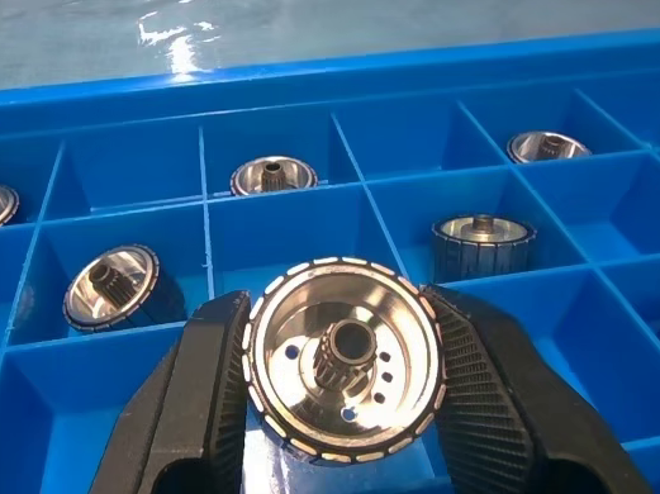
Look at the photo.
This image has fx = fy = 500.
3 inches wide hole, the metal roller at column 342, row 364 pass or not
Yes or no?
yes

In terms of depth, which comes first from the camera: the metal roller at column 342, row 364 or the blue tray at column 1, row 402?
metal roller

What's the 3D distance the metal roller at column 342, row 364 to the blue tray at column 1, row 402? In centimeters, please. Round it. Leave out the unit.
9

